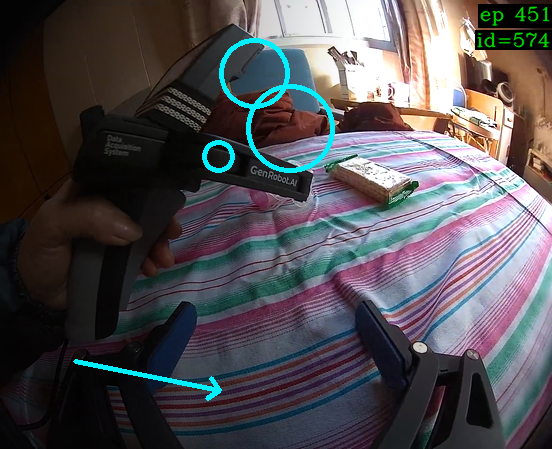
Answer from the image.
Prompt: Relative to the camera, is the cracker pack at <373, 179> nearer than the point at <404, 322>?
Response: no

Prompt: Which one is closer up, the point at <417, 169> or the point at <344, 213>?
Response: the point at <344, 213>

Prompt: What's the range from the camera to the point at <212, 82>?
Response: roughly 76 mm

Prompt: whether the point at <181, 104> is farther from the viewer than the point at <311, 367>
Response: no

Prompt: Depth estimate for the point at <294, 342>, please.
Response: roughly 106 mm

